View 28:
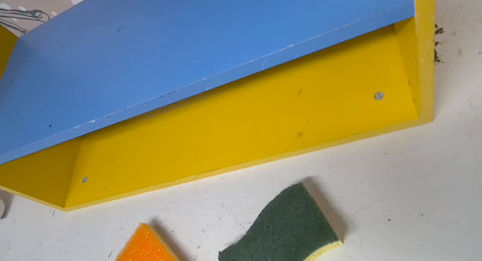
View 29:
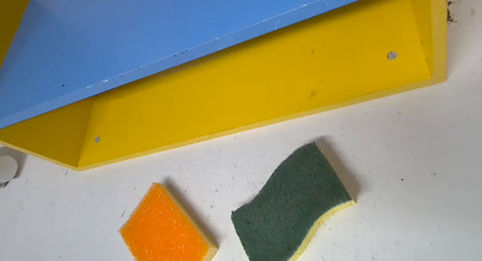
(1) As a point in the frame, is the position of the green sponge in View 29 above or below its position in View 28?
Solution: Above.
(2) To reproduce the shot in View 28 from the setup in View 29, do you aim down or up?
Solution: Up.
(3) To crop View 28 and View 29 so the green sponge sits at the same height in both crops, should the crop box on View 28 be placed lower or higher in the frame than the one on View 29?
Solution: Lower.
